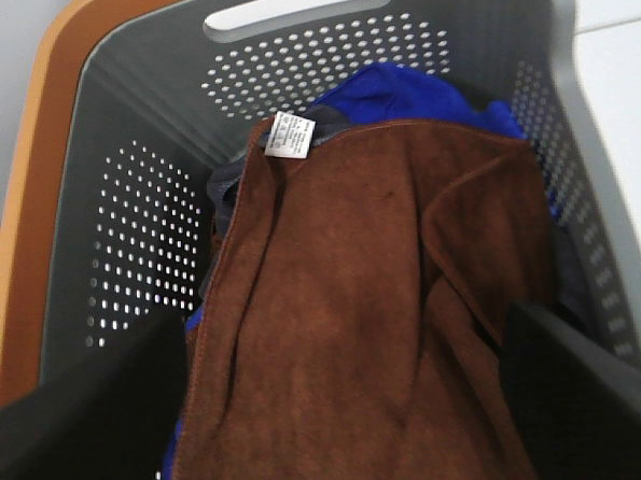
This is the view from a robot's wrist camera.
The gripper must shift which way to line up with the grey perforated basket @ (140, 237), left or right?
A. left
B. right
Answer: A
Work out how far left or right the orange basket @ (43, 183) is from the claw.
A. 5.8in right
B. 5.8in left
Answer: B
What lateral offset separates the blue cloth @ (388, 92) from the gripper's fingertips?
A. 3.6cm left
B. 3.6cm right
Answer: B
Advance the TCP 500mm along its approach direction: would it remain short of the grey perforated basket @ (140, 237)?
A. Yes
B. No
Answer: B
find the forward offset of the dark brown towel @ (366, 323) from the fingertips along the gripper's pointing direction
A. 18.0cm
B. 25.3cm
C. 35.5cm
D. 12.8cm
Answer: D
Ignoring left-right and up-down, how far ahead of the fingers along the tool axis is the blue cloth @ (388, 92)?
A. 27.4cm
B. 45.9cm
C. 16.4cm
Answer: A
